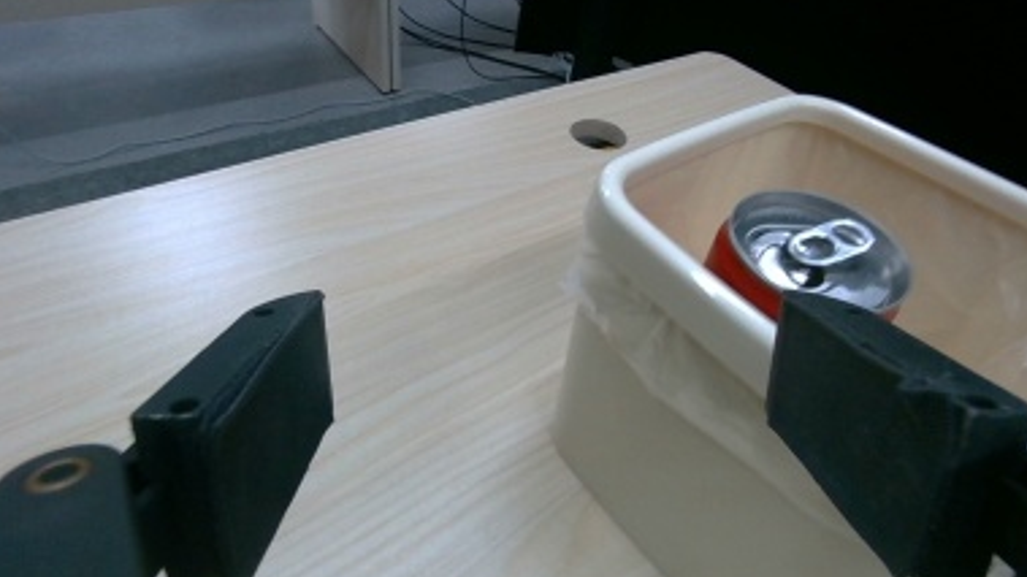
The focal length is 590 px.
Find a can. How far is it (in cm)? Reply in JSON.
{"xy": [800, 242], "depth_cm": 18.0}
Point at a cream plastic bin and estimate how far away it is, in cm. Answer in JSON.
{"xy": [681, 459], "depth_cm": 20.7}
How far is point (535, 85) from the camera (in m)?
1.904
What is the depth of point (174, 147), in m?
1.521
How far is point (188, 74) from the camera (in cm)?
177.3
